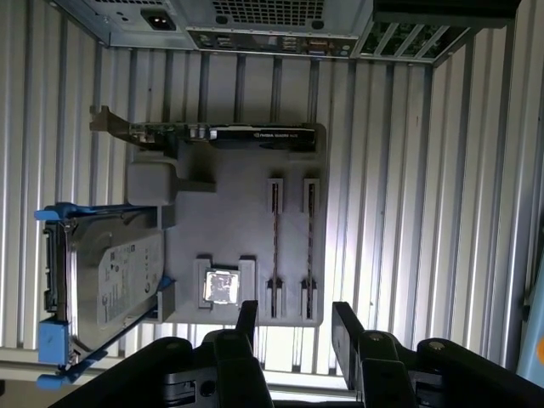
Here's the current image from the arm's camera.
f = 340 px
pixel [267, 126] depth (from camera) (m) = 0.279
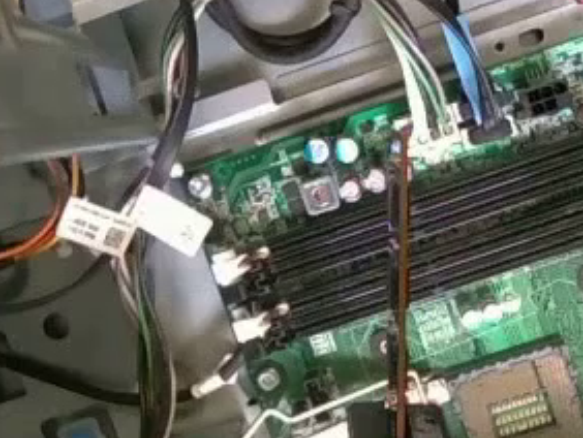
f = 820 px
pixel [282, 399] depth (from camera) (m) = 0.291
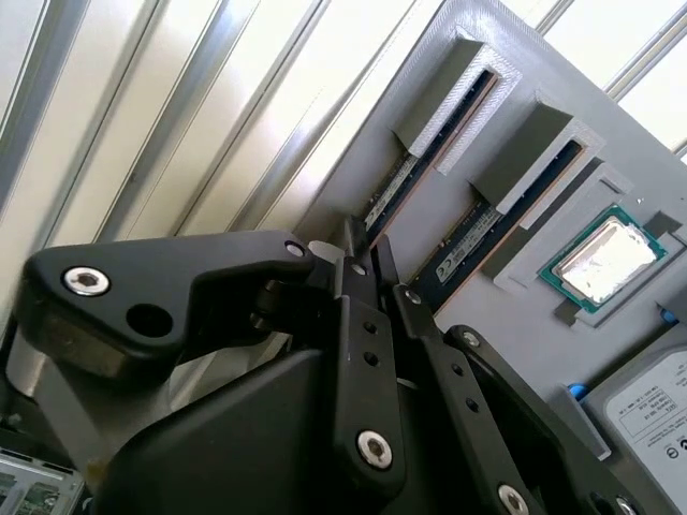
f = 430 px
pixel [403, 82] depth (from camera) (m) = 0.140
